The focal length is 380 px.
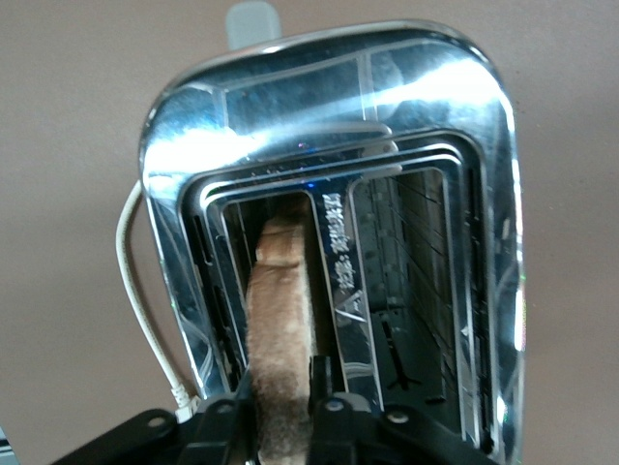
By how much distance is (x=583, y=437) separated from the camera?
1.300ft

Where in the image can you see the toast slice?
(281, 328)

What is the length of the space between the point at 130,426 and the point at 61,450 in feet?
1.382

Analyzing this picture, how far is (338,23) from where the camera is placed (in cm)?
29.1

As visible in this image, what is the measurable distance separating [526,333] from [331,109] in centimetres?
33.6

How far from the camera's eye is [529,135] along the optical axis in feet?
1.025

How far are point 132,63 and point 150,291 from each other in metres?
0.200

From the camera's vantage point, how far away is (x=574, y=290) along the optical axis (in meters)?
0.350

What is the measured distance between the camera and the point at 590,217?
0.331m

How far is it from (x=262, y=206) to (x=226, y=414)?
0.260 ft

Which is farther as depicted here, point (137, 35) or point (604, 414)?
point (604, 414)

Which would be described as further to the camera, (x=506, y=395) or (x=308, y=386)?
(x=506, y=395)

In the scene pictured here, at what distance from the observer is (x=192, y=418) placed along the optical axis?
0.116 meters

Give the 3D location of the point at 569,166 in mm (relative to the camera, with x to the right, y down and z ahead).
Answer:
(220, -60, 319)

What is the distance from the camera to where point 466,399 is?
178 millimetres

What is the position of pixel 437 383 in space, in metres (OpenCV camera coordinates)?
(0.071, 0.084, 0.213)

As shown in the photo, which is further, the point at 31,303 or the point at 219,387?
the point at 31,303

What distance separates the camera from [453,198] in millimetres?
146
